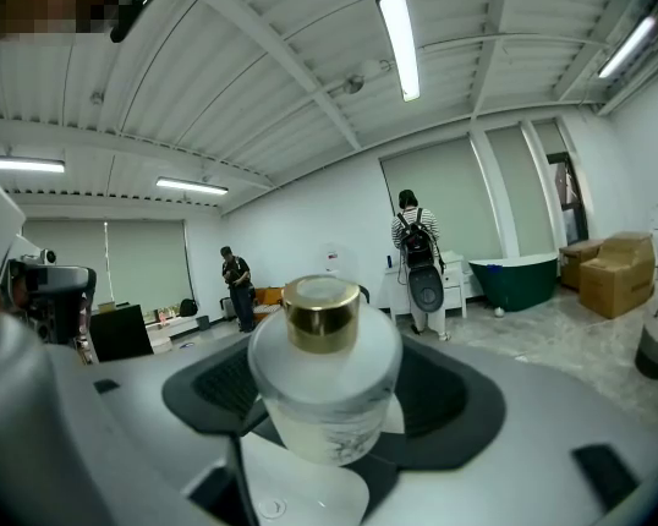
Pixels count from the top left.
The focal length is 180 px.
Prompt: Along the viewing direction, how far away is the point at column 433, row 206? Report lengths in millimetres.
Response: 2524 mm.

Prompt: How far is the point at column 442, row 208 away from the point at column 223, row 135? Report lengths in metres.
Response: 3.243 m.

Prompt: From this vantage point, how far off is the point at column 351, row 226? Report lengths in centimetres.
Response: 303.9 cm.

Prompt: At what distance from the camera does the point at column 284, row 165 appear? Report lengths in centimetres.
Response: 301.8 cm.

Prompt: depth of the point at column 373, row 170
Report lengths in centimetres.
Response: 276.7 cm.

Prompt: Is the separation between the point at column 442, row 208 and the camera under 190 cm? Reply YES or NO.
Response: NO.

